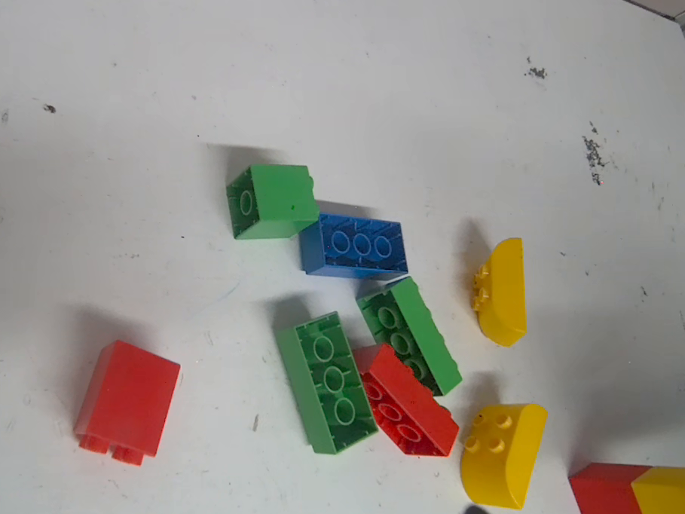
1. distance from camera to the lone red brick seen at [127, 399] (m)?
Its depth is about 0.200 m.
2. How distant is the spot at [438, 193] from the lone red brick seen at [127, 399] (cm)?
They're about 28.2 cm apart.
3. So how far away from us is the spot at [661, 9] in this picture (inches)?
It's roughly 31.9 in from the lens.
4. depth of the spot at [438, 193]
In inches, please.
Close to 16.3 in.
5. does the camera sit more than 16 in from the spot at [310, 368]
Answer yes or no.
No
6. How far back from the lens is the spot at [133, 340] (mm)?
238 mm.
